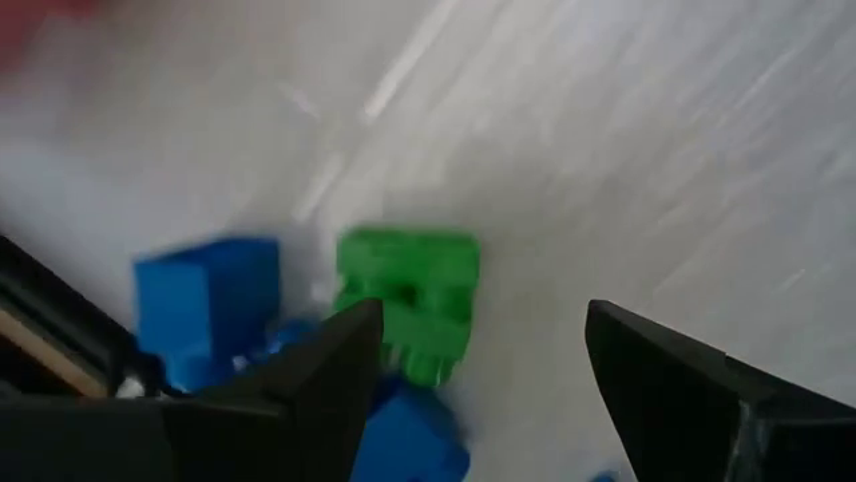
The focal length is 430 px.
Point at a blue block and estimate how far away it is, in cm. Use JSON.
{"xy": [206, 285], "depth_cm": 16.9}
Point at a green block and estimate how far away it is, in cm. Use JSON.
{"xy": [408, 267], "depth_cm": 18.4}
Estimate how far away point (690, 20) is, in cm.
19.0
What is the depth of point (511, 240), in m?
0.212
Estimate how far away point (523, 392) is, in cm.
22.6
